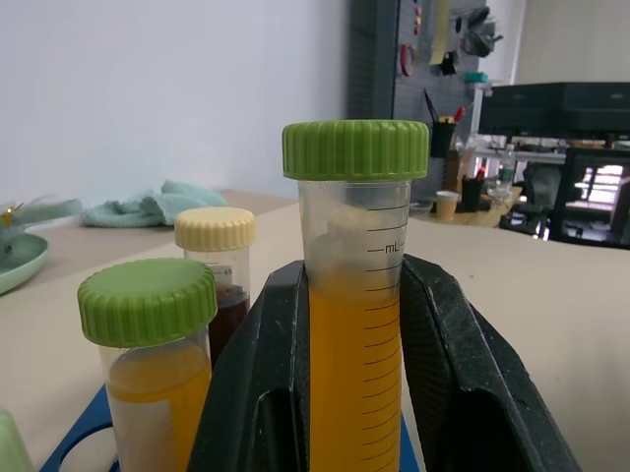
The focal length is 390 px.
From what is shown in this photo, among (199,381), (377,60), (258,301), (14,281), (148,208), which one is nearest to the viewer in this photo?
(258,301)

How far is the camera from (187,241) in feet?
0.515

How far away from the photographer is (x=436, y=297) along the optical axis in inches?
2.93

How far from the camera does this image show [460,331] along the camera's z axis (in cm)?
6.5

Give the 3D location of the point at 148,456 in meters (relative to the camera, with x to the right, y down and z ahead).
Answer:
(-0.047, 0.063, 0.110)

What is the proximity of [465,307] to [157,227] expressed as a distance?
589 millimetres

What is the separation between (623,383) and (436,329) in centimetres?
26.4

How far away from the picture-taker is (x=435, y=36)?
116.1 centimetres

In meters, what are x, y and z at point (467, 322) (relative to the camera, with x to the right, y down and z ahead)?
(0.027, 0.014, 0.068)

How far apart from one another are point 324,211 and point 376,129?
2.1 cm

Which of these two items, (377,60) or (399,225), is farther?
(377,60)

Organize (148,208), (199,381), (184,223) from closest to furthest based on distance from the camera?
(199,381)
(184,223)
(148,208)

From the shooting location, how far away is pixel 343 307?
90 mm

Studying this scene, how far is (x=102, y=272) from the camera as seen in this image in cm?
10.7

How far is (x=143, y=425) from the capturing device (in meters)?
0.107

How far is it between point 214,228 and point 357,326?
85 mm

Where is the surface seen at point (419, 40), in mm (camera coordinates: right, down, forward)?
(311, -581, 1104)

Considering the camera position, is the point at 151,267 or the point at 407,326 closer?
the point at 407,326

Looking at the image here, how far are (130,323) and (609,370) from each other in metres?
0.303

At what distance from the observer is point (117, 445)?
4.53 inches

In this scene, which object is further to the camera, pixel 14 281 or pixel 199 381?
pixel 14 281

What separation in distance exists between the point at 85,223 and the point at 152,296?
58.5 cm

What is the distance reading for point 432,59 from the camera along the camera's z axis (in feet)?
3.860
